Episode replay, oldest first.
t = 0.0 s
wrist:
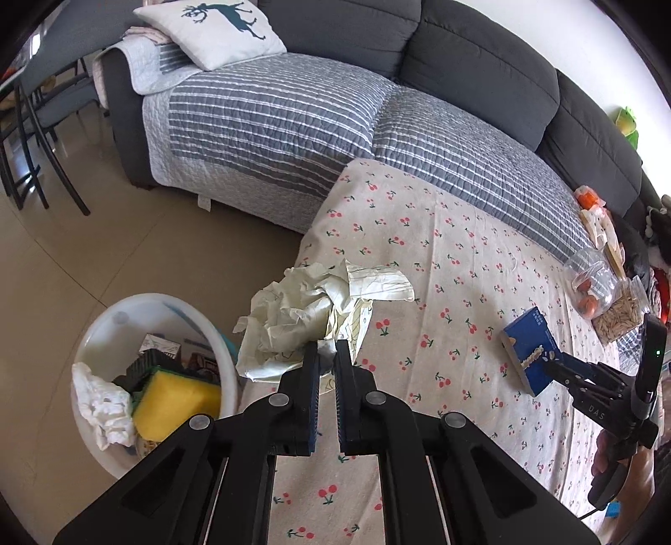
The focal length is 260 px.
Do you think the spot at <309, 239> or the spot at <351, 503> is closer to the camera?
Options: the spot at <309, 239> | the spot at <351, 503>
the spot at <351, 503>
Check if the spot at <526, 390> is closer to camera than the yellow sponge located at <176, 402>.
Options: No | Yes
No
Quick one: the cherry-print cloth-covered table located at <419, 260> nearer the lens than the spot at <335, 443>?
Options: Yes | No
No
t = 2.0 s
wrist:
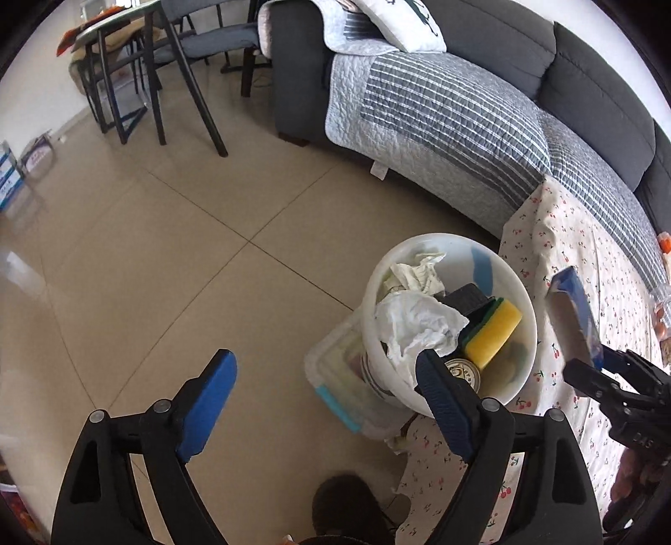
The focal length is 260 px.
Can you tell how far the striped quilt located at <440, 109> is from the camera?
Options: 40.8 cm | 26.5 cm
40.8 cm
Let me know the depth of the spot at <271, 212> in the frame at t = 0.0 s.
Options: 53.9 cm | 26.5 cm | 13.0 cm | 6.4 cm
53.9 cm
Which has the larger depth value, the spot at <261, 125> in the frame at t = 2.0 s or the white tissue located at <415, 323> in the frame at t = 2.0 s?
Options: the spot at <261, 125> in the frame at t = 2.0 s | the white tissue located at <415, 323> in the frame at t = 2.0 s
the spot at <261, 125> in the frame at t = 2.0 s
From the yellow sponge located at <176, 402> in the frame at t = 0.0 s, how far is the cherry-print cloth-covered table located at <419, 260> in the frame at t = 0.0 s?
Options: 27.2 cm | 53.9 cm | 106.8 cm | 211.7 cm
27.2 cm
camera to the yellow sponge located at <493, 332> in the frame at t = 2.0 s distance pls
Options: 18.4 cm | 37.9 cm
18.4 cm
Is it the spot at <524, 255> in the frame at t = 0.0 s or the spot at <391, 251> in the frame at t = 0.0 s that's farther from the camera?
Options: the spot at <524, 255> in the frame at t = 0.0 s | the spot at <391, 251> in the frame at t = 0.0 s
the spot at <524, 255> in the frame at t = 0.0 s
